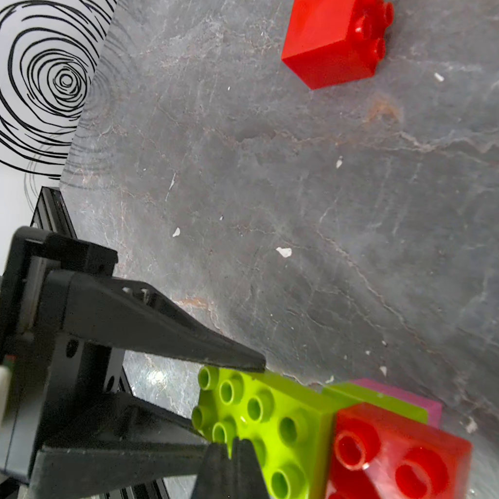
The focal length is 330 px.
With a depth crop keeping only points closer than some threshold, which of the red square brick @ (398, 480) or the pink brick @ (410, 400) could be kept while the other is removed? The red square brick.
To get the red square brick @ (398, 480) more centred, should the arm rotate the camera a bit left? No.
